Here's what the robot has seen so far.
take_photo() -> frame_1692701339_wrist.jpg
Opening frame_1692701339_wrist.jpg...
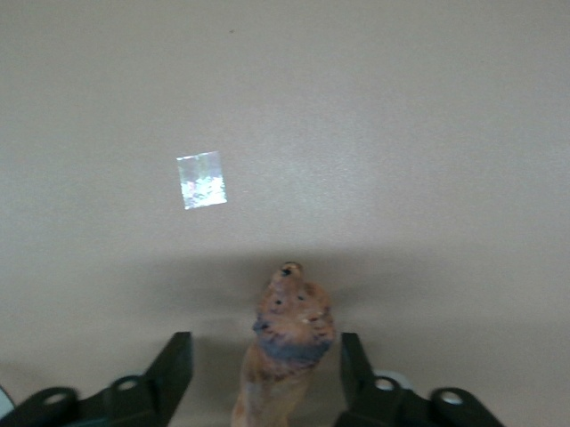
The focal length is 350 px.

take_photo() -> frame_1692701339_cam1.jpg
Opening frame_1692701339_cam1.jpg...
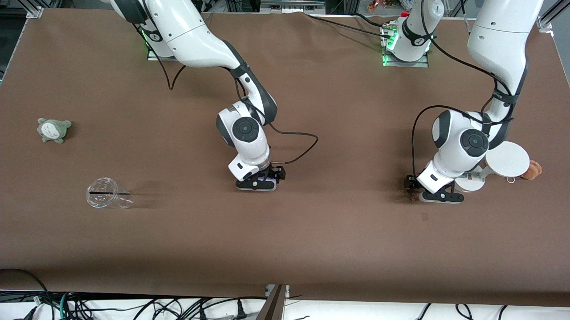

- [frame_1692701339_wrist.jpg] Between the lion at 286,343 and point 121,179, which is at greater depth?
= point 121,179
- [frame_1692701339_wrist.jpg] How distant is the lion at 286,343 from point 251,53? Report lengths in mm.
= 152
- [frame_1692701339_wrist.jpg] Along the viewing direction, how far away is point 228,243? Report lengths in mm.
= 191
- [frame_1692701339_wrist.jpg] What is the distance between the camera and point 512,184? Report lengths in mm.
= 189
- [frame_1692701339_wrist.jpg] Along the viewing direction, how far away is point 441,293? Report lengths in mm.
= 189
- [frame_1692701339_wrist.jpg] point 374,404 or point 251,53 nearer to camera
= point 374,404
